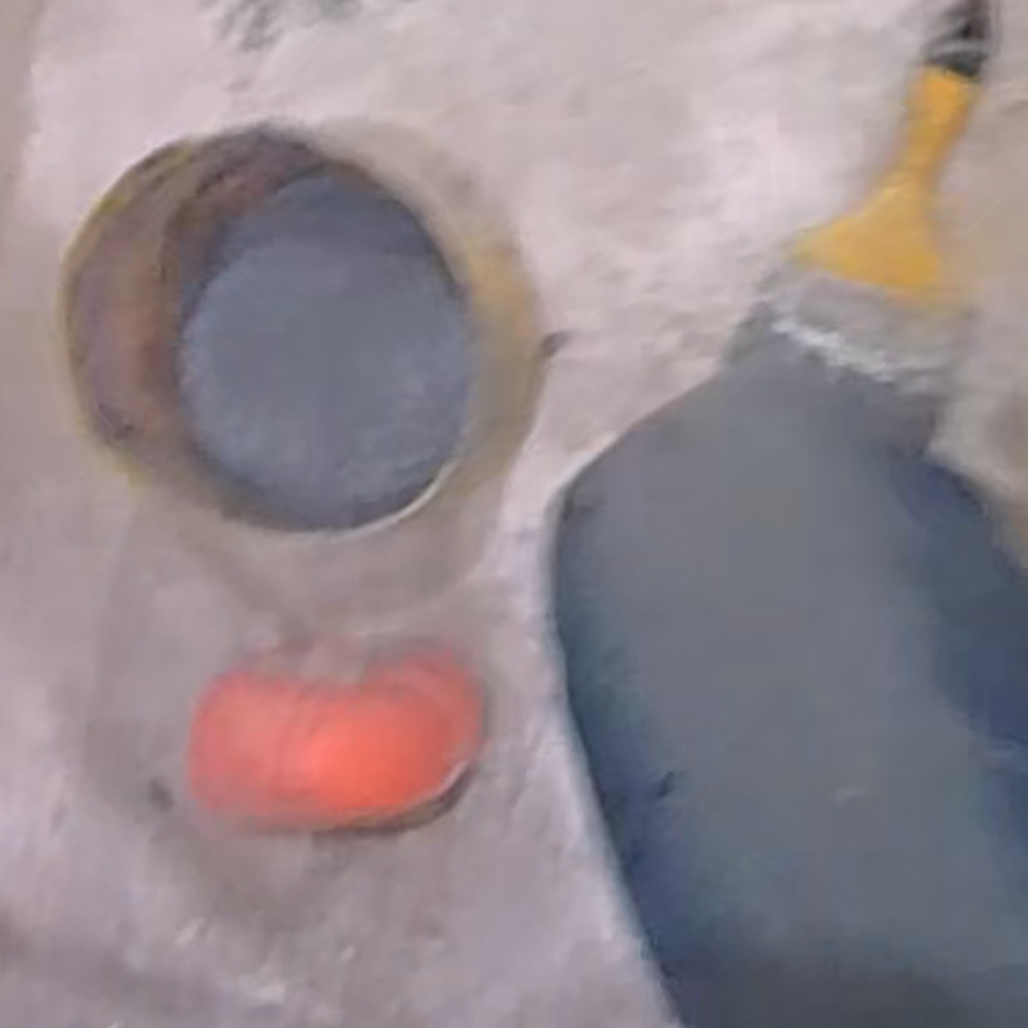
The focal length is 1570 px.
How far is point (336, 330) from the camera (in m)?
0.603
